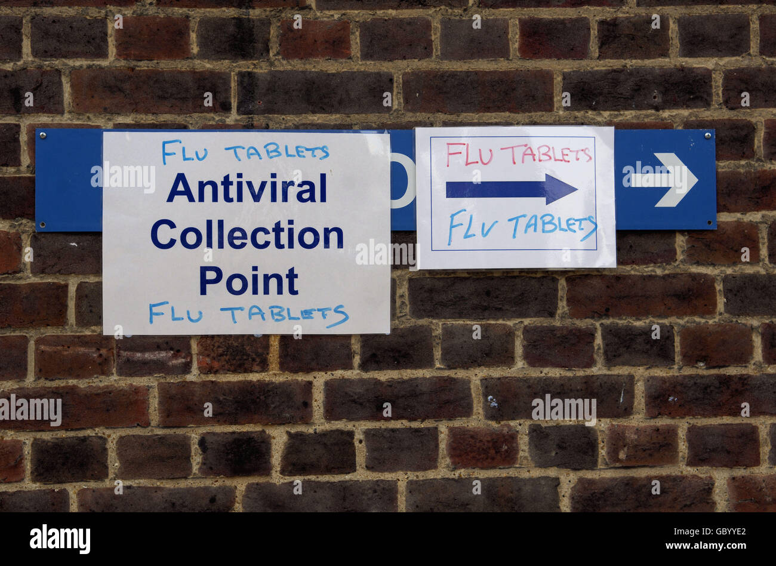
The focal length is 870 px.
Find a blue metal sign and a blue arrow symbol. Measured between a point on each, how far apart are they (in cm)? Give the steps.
Blue metal sign: pixel (665, 180), depth ≈ 127.7 cm
Blue arrow symbol: pixel (510, 188), depth ≈ 127.0 cm
Offset in the image plane ≈ 22.9 cm
Depth offset = 127.7 - 127.0 = 0.7 cm
Distance = √(offset in the image plane² + depth offset²) = √(22.9² + 0.7²) = 22.9 cm
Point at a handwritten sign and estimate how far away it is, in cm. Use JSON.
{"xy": [243, 231], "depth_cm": 127.1}
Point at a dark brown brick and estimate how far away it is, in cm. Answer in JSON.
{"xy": [158, 499], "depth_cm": 127.2}
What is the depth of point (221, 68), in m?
1.273
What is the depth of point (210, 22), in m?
1.274
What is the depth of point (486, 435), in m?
1.279
